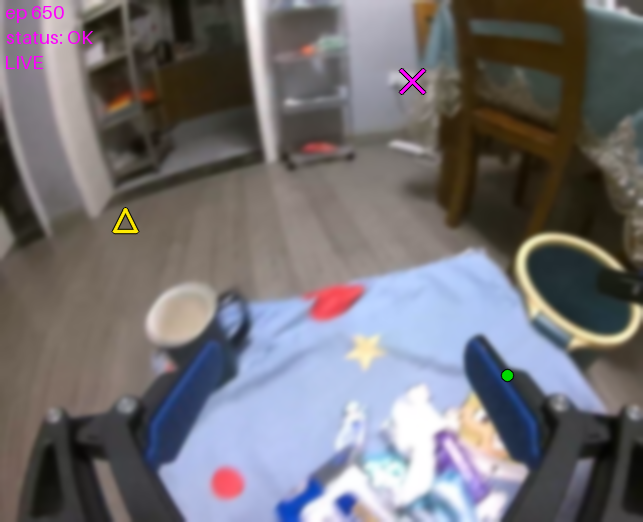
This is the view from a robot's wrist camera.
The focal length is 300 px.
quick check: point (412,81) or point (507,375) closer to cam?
It looks like point (507,375) is nearer.

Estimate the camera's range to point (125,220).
127.9 centimeters.

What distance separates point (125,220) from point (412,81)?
I'd say 171.2 centimeters.

